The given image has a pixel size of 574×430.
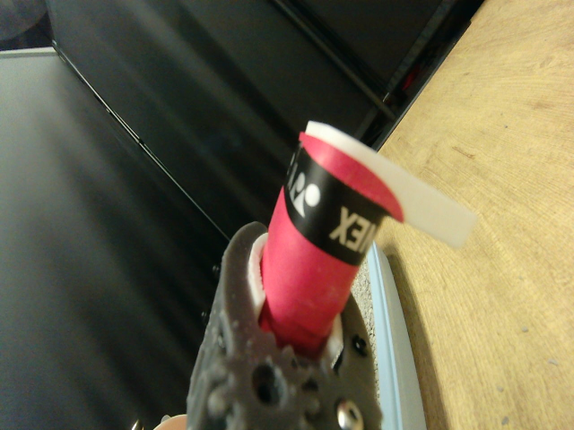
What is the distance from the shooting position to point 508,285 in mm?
151

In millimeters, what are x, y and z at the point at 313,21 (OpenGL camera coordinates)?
(91, 388, -627)

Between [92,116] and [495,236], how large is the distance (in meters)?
0.950

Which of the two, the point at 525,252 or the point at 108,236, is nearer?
the point at 525,252

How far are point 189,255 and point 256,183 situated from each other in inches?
10.49

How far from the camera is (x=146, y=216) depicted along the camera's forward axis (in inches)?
28.49

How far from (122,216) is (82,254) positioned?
12.4 cm

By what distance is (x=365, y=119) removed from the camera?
67.6cm

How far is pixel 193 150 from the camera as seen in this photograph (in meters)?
0.766

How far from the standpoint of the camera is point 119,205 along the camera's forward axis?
0.712 meters

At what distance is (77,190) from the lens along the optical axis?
0.723m

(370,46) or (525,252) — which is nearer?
(525,252)

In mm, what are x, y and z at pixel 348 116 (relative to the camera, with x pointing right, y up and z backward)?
(188, 187, -684)

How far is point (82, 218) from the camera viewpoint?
0.698 m

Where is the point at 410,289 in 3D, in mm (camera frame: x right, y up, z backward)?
(114, -83, -227)

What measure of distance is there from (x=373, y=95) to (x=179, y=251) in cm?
62.8

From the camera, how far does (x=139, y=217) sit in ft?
2.347

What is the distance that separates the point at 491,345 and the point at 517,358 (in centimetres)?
1.5

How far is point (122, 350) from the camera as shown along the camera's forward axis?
60.5cm

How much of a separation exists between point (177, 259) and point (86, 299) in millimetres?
210
